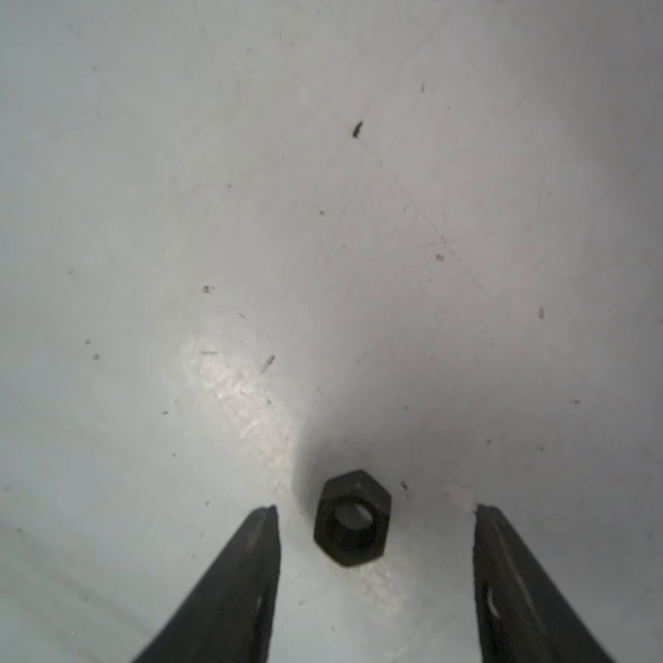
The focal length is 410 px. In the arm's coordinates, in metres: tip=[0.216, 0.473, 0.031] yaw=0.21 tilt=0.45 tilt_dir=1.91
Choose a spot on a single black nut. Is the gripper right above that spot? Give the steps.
Single black nut: pixel (351, 518)
Going straight down, the gripper lands at: (385, 520)
Offset right in the image ≈ -0.008 m
Offset up in the image ≈ -0.001 m
Image right, in the arm's axes = (cos(yaw), sin(yaw)) = (cos(0.21), sin(0.21)) = (0.978, 0.208)
Image up, in the arm's axes = (-sin(yaw), cos(yaw)) = (-0.208, 0.978)
Move = offset right × image right + offset up × image up = -0.008 × (0.978, 0.208) + (-0.001) × (-0.208, 0.978) = (-0.008, -0.003) m
Goal = tip + move = (0.216, 0.473) + (-0.008, -0.003) = (0.208, 0.470) m
Length of the move = √((-0.008)² + (-0.003)²) = 0.009 m
Lined up (within 0.02 m)? 0.009 < 0.02, so yes
